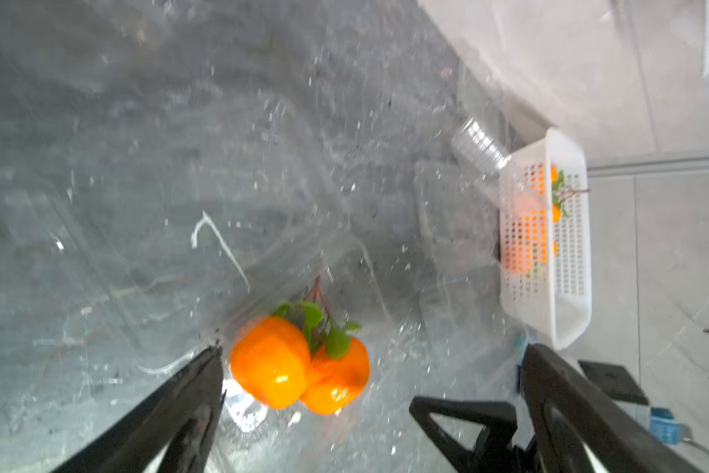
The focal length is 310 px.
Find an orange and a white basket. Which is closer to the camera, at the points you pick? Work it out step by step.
Orange: pixel (268, 359), depth ≈ 20.3 cm
White basket: pixel (546, 282), depth ≈ 50.1 cm
Compare the depths: 20.3 < 50.1
Closer to the camera: orange
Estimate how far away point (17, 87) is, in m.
0.177
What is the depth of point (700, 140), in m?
0.619
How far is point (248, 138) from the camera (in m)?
0.269
